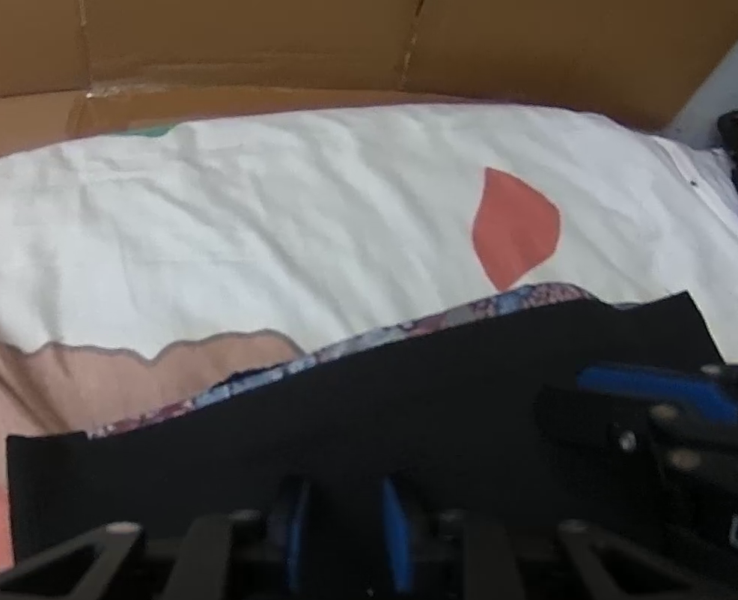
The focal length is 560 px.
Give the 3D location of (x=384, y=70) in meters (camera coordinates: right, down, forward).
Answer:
(0.010, -0.144, 0.328)

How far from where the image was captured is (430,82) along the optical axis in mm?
337

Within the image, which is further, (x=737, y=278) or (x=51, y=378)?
(x=737, y=278)

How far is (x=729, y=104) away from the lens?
14.31 inches

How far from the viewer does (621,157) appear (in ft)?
1.00

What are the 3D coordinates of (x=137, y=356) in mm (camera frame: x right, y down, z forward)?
(-88, 21, 199)

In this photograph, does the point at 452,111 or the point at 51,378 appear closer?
the point at 51,378

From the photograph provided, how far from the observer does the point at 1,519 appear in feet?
0.49

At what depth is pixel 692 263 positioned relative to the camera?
0.28 meters

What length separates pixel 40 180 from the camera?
0.785 ft

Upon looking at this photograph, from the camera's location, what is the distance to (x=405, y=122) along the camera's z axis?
0.981 ft

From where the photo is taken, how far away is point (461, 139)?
300mm

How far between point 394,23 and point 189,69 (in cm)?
12.6

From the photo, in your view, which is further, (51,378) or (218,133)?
(218,133)

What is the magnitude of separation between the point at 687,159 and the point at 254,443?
0.35 m

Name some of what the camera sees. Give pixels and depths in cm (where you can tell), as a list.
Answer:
- black garment [424, 401]
- cream bedsheet [199, 221]: 24.0 cm

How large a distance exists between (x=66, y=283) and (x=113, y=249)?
0.03m

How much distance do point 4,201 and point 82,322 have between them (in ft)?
0.29
